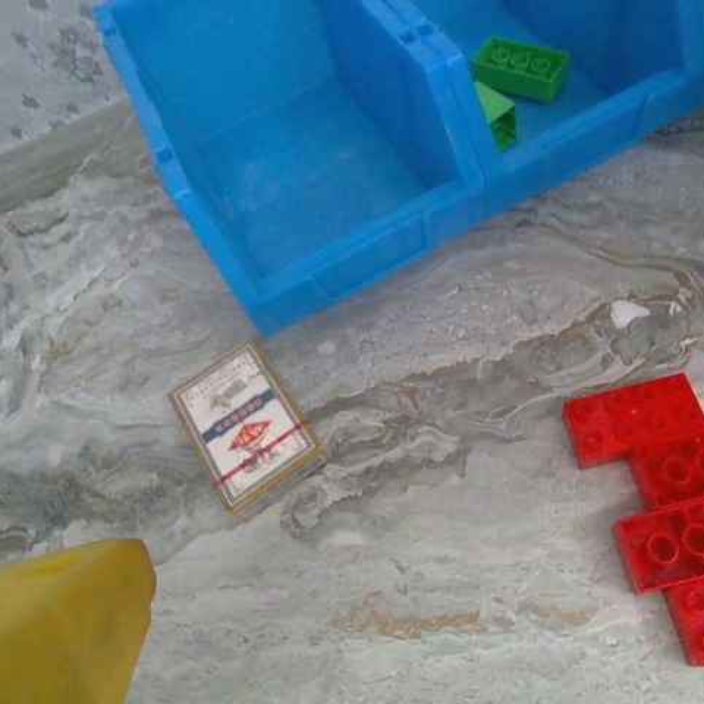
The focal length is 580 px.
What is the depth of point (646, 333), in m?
0.327
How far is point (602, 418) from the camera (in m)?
0.288
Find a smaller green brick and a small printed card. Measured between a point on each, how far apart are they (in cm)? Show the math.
Smaller green brick: pixel (519, 69), depth ≈ 41.5 cm
Small printed card: pixel (250, 431), depth ≈ 31.5 cm
Difference across the image ≈ 29.8 cm
Depth difference = 41.5 - 31.5 = 10.0 cm
Straight-line distance = √(difference across the image² + depth difference²) = √(29.8² + 10.0²) = 31.4 cm
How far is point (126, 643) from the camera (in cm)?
8.7
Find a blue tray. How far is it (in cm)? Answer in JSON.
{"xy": [319, 132], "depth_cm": 44.3}
